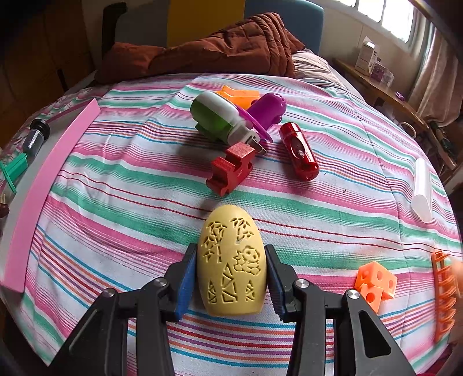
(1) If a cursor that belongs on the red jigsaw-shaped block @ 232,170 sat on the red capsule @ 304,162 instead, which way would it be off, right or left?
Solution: Right.
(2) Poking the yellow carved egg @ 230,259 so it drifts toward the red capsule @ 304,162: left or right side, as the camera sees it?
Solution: Left.
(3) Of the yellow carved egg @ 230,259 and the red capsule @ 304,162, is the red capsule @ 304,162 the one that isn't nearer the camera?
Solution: Yes.
